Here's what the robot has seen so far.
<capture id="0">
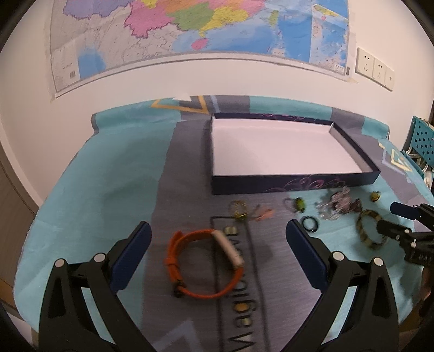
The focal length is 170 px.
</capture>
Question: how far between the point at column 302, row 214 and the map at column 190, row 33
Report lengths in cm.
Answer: 41.8

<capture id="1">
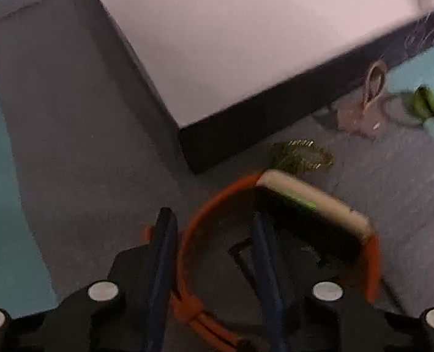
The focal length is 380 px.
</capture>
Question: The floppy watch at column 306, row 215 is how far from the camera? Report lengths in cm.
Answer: 11.7

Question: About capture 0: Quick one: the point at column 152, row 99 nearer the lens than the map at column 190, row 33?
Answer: no

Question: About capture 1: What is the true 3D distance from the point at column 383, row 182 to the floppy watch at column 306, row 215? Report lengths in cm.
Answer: 4.7

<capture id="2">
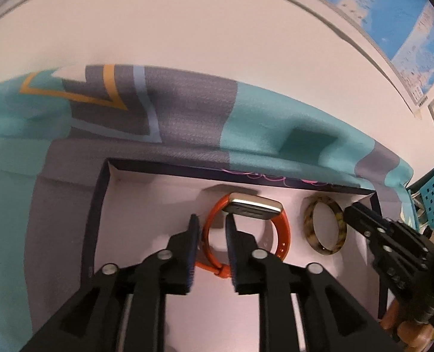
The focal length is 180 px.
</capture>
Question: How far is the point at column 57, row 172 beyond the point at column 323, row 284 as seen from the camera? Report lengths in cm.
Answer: 5.4

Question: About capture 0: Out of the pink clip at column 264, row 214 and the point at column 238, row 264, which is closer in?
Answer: point at column 238, row 264

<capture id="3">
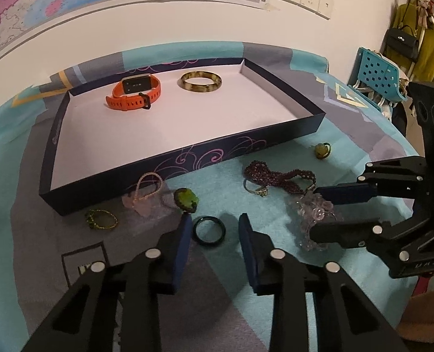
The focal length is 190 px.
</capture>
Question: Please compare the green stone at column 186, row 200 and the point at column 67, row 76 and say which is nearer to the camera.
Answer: green stone at column 186, row 200

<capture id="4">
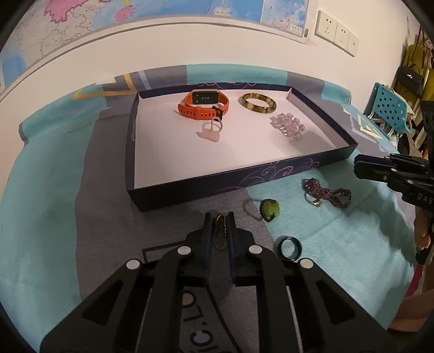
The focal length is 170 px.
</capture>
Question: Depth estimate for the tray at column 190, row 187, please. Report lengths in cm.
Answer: 12.6

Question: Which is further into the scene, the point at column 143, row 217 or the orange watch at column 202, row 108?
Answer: orange watch at column 202, row 108

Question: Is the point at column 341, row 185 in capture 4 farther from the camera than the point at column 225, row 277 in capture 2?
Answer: yes

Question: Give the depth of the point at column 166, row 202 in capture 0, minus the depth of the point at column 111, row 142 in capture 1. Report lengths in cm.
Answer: 3.3

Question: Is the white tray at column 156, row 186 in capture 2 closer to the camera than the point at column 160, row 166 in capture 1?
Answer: yes

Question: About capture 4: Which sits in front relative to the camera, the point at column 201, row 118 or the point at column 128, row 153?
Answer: point at column 128, row 153

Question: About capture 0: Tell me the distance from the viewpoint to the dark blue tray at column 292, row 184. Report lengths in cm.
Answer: 19.6

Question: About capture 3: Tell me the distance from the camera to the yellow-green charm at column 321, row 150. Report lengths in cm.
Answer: 18.4

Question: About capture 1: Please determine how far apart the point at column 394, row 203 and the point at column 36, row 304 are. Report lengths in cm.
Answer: 14.6

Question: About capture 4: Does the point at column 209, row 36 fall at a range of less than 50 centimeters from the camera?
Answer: yes

